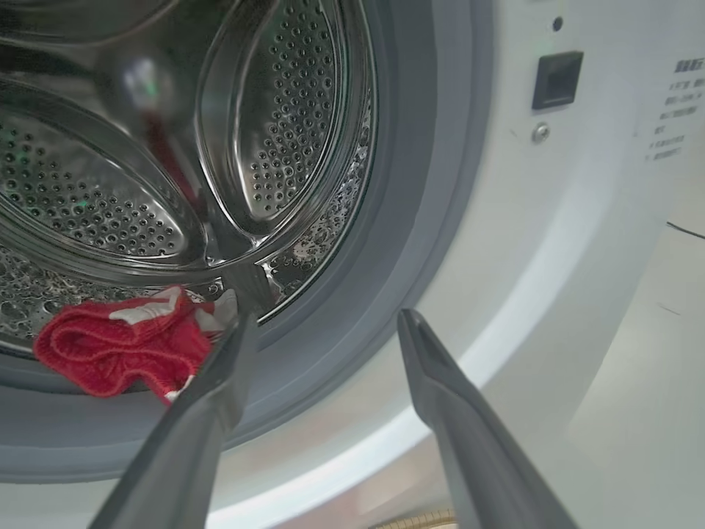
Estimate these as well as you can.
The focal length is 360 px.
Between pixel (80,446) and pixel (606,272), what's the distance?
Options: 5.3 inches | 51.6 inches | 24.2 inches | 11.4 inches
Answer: 11.4 inches
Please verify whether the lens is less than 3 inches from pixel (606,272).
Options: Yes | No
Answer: No
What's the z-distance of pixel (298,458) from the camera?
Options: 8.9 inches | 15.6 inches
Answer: 8.9 inches
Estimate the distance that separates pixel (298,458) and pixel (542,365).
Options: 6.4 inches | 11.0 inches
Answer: 6.4 inches
